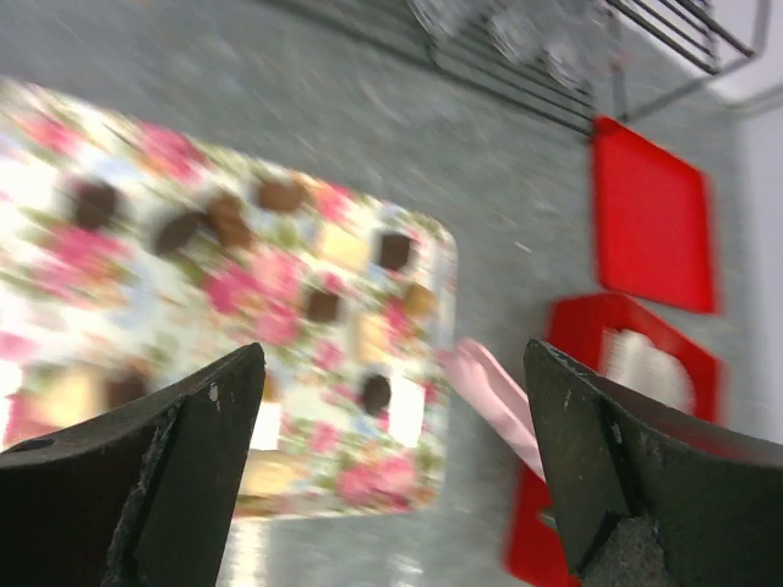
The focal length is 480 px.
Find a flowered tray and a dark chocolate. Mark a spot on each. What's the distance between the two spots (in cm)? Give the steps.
Flowered tray: at (102, 312), depth ≈ 25.4 cm
Dark chocolate: at (322, 302), depth ≈ 31.8 cm
Gap in the image plane ≈ 10.8 cm
Depth gap = 31.8 - 25.4 = 6.4 cm
Total distance = sqrt(gap in the image plane^2 + depth gap^2) = sqrt(10.8^2 + 6.4^2) = 12.6 cm
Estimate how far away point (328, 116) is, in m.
0.353
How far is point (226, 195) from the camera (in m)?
0.293
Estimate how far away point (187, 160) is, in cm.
28.9
